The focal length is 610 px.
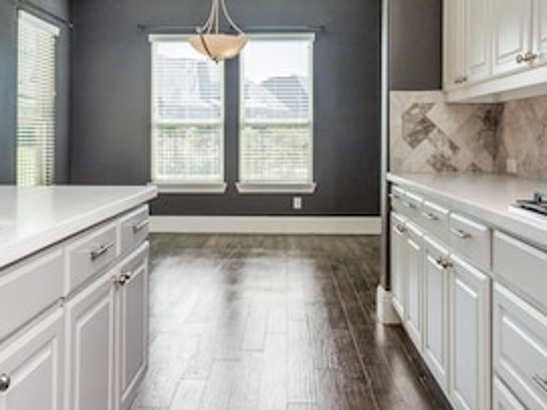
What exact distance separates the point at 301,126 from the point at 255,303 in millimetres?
3199

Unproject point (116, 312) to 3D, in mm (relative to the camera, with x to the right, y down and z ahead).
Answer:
(-539, 356, 2140)

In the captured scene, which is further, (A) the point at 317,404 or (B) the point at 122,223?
(A) the point at 317,404

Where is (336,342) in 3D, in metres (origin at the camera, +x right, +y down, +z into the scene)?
(0.34, 0.73, 3.42)

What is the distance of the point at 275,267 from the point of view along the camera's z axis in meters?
5.32

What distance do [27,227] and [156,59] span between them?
18.9 ft

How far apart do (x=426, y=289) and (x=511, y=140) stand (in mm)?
1171

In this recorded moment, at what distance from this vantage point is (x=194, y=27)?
6867 millimetres

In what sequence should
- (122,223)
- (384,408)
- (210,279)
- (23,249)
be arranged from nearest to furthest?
(23,249)
(122,223)
(384,408)
(210,279)

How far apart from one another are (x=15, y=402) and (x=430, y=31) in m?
3.07

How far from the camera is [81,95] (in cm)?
702

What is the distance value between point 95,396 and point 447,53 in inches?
105

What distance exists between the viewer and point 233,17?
6795 millimetres

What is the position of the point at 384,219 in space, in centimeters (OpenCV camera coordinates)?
(68, 7, 379)

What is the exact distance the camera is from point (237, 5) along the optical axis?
22.3 ft

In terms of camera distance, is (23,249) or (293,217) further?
(293,217)

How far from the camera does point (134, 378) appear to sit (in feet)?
7.99

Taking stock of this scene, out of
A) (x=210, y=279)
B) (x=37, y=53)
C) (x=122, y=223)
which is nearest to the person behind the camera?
(x=122, y=223)

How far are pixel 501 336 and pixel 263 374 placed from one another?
1.39 m

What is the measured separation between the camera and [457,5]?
330cm

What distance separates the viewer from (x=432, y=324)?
106 inches

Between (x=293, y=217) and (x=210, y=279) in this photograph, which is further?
(x=293, y=217)

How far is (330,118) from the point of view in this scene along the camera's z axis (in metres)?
6.94
